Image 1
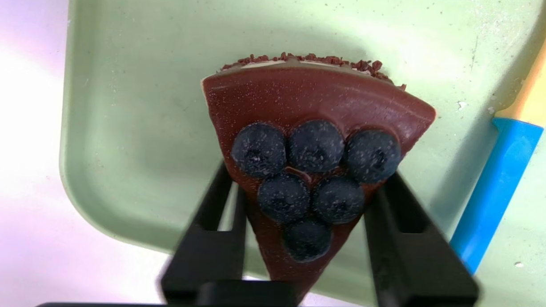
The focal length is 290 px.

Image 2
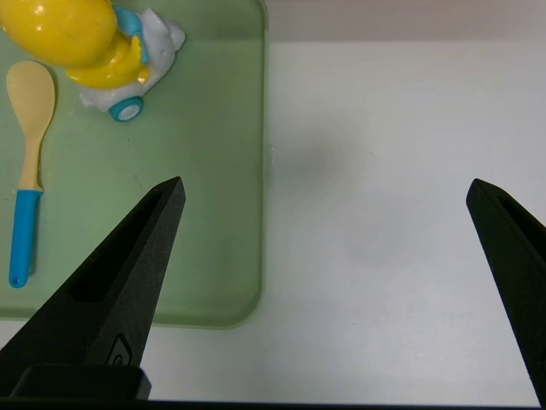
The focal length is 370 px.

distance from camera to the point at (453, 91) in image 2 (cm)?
Approximately 27.4 cm.
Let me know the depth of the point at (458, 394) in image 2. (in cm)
26.7 cm, roughly.
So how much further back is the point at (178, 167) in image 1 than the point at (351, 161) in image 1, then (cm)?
Depth difference is 4.9 cm.
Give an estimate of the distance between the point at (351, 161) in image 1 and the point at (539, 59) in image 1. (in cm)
Looks like 8.9 cm.
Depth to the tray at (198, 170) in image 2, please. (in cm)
That's 29.9 cm.
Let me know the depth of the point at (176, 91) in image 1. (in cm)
The camera is 13.0 cm from the point at (176, 91) in image 1.
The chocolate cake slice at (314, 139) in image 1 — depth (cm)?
I'd say 8.8 cm.
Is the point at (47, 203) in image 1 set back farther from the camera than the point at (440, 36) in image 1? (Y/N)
Y
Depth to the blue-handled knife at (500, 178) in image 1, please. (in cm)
11.5 cm or so.
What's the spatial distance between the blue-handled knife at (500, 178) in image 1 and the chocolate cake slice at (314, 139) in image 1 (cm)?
They're about 8.6 cm apart.
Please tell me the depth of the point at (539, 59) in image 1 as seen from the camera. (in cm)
I'd say 11.0 cm.
